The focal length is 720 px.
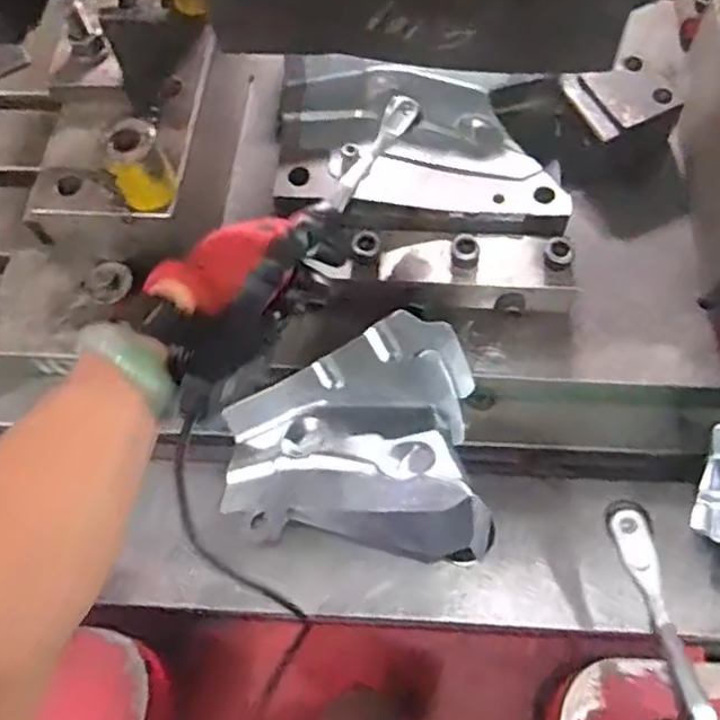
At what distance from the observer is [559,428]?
2.020ft

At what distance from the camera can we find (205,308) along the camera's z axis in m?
0.417

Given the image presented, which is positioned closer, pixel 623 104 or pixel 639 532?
pixel 639 532

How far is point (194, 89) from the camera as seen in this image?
22.69 inches

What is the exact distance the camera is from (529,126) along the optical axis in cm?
67.1

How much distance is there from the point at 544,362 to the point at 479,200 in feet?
0.477

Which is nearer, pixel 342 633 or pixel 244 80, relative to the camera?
pixel 342 633

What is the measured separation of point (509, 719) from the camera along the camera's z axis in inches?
22.51

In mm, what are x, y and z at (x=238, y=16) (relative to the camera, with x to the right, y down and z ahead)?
(-68, -197, 409)

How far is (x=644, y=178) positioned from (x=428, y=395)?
31.9cm

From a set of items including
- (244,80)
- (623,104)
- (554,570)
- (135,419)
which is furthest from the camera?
(244,80)

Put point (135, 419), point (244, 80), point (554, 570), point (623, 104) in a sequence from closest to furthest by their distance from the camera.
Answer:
point (135, 419) → point (554, 570) → point (623, 104) → point (244, 80)

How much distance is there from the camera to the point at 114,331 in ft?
1.319

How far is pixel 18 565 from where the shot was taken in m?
0.327

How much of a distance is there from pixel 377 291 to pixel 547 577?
25.8 cm

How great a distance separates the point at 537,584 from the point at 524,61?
0.377m

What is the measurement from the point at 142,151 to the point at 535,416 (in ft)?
1.233

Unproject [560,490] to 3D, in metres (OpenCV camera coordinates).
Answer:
(0.162, 0.103, 0.574)

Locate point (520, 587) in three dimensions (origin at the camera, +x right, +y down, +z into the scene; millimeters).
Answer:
(126, 175, 558)

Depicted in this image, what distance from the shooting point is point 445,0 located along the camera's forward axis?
391 millimetres

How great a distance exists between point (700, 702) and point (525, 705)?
21.3 cm

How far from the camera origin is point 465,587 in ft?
1.859
